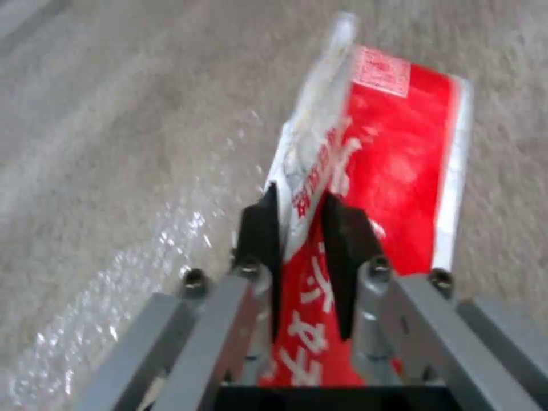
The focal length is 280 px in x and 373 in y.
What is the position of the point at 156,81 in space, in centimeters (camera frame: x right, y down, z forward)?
(-10.5, -8.3, 24.7)

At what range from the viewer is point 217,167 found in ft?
0.625

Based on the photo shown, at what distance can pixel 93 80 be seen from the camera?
10.85 inches

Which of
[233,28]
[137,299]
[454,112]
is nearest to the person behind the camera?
[454,112]

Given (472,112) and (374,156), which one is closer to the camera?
(374,156)

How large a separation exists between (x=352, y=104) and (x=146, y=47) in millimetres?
228

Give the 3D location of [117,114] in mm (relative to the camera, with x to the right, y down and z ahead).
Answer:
(-138, -61, 244)

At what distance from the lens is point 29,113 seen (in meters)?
0.284

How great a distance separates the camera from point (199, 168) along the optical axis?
7.66 inches

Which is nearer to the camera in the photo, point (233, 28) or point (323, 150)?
point (323, 150)

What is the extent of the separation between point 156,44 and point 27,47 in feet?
0.683

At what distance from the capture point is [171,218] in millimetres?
184

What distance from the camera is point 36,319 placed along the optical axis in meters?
0.183

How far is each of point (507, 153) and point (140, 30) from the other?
0.322 m

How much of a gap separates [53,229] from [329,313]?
0.213 meters

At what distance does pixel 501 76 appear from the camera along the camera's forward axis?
0.161 metres

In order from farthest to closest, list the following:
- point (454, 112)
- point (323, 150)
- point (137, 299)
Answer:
point (137, 299)
point (454, 112)
point (323, 150)

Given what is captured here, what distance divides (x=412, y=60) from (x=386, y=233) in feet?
0.354

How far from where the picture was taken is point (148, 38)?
27.9 centimetres

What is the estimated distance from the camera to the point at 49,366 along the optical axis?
0.167 m

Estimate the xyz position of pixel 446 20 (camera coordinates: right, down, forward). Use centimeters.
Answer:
(11.8, -9.5, 18.8)

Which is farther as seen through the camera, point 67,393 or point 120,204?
point 120,204
